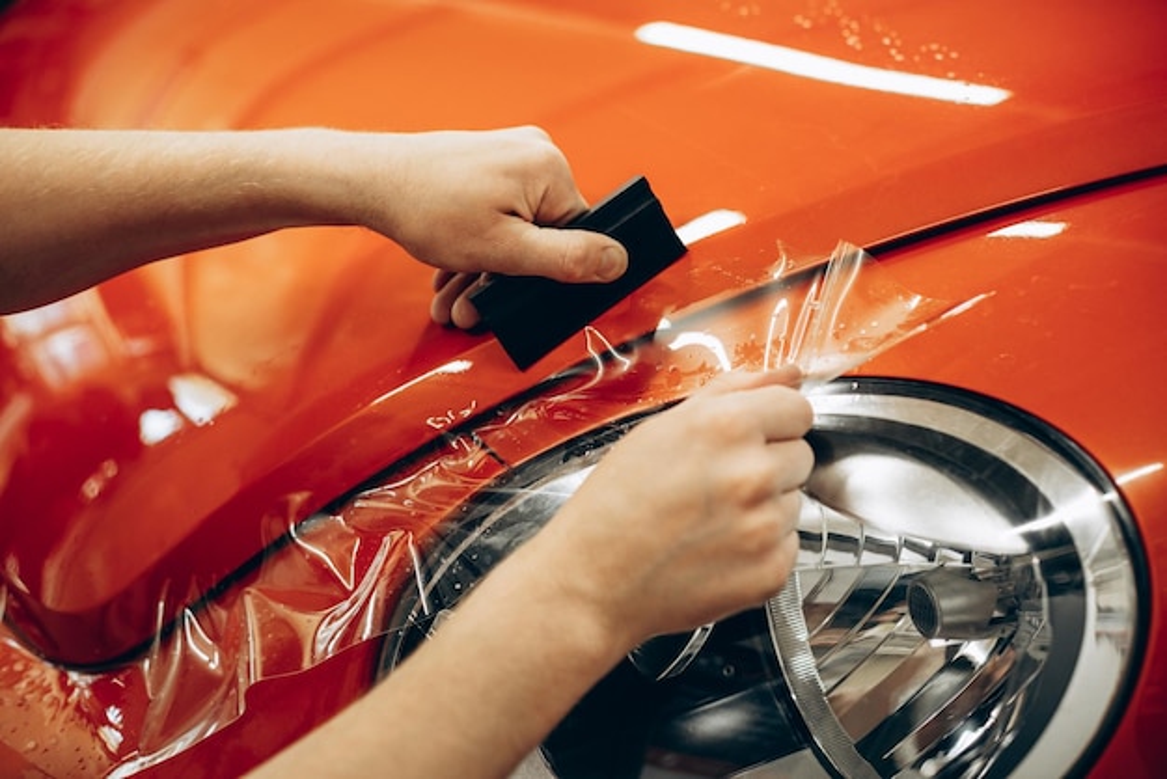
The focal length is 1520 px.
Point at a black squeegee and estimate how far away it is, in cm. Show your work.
Pixel: (580, 304)
Edges: (498, 340), (664, 213)
Apparent size = √((664 − 498)² + (340 − 213)²) = 209 px
Real size ≈ 9.5 cm
Distance = focal length × real size / apparent size = 1520 × 9.5 / 209 = 69.1 cm
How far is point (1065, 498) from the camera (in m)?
0.598
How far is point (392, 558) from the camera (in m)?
0.662
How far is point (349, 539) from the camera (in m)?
0.671
